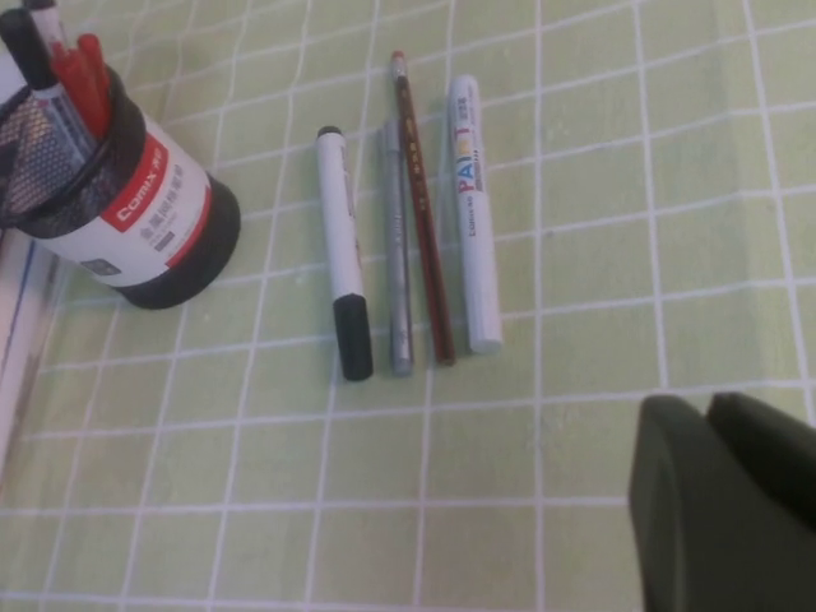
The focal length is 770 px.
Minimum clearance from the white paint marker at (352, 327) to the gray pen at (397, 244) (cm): 1.0
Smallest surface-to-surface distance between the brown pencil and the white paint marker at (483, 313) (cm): 1.0
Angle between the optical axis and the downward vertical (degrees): 35
